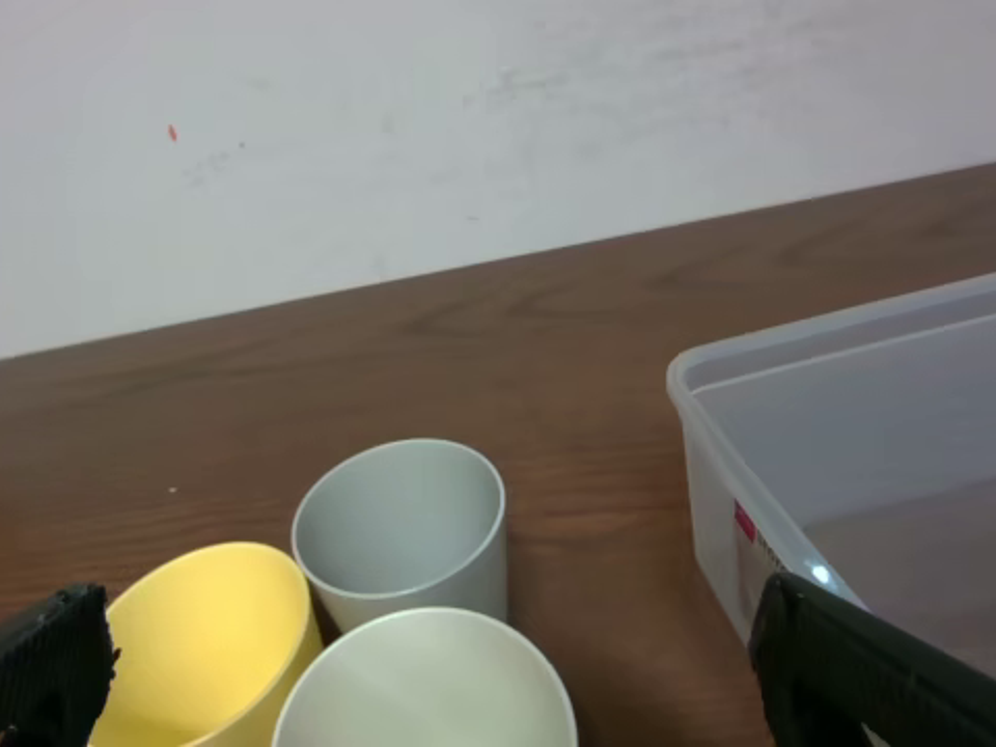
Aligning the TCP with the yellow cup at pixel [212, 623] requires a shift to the left.
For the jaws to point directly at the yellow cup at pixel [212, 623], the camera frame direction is down.
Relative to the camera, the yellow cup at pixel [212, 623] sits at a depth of 0.249m.
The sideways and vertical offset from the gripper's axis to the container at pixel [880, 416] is 0.190m to the right and 0.064m down.
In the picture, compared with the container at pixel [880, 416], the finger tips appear lower.
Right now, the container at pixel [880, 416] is 0.262m from the gripper tips.
